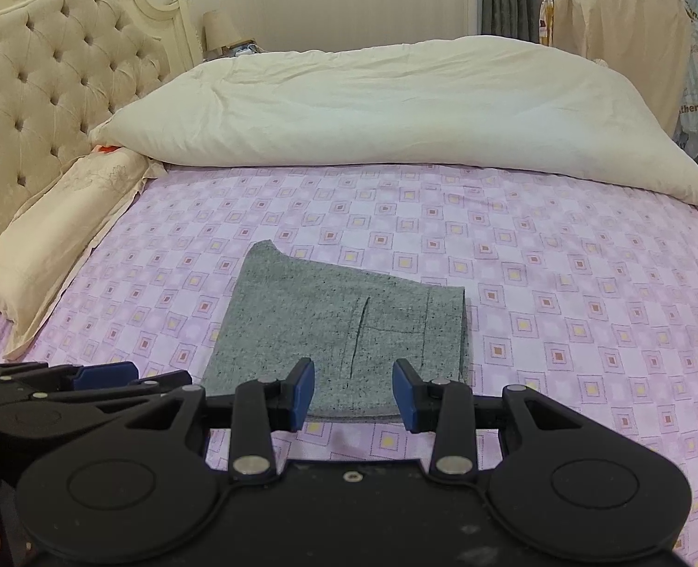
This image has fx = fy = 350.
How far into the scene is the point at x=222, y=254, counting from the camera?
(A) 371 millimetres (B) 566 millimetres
B
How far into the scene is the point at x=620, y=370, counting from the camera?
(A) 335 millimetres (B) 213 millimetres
A
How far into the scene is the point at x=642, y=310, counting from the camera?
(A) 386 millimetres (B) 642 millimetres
A
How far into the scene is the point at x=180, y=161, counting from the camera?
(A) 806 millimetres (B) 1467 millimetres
A
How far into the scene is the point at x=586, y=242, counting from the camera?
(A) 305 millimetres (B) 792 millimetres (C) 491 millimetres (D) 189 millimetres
C
